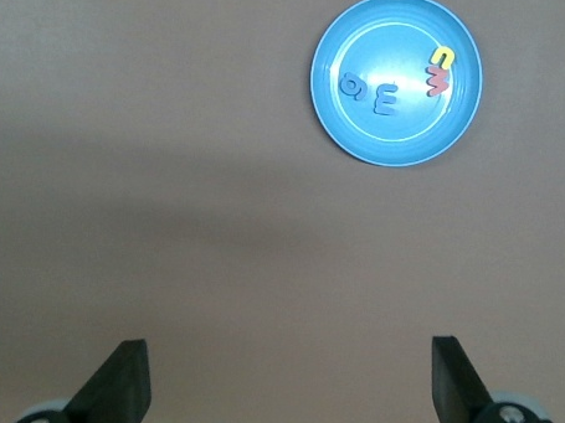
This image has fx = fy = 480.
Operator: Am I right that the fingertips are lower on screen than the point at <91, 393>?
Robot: no
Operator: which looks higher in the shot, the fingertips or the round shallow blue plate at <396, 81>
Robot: the round shallow blue plate at <396, 81>
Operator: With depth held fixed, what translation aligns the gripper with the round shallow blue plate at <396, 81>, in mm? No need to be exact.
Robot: right: 101mm, then up: 116mm
